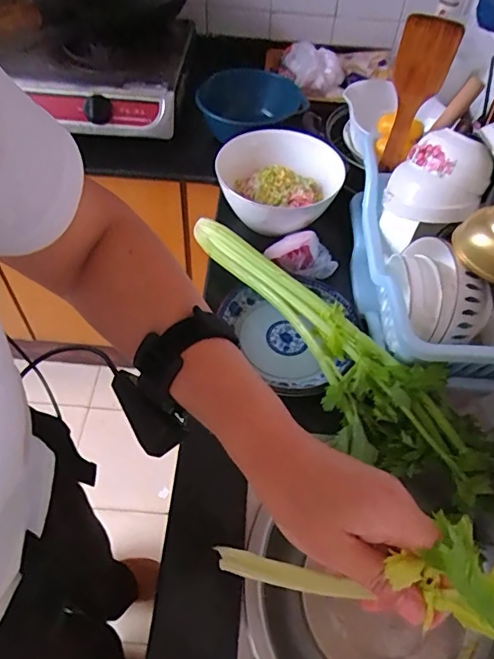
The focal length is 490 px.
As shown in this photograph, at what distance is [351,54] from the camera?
1.26 metres

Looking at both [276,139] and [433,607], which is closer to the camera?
[433,607]

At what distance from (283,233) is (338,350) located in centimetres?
27.0

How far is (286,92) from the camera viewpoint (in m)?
1.04

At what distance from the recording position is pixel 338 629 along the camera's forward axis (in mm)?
583

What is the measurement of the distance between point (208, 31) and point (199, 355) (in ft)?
4.14

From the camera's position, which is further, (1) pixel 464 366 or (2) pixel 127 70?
(2) pixel 127 70

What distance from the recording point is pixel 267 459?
29.2 centimetres

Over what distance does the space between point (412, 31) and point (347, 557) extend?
62.6 cm

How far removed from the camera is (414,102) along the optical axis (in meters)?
0.67

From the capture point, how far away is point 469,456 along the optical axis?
55.0cm

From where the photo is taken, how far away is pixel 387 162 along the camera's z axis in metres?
0.75

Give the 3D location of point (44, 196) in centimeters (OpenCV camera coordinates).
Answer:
(-12.4, -8.1, 29.9)

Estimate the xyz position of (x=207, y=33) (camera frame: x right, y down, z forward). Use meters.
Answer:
(-0.105, -0.780, 1.288)

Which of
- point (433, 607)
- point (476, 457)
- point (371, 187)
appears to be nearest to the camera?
point (433, 607)

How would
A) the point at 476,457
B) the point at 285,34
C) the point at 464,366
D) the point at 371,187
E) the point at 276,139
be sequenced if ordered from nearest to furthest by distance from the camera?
the point at 476,457 < the point at 464,366 < the point at 371,187 < the point at 276,139 < the point at 285,34

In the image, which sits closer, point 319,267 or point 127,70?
point 319,267

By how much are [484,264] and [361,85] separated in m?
0.66

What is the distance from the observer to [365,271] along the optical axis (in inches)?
30.39

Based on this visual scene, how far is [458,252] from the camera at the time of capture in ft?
1.88

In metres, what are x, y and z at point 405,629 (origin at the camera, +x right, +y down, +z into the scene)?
(0.191, 0.363, 0.591)

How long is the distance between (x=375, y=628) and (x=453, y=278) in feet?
1.43

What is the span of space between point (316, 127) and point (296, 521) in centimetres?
86.0
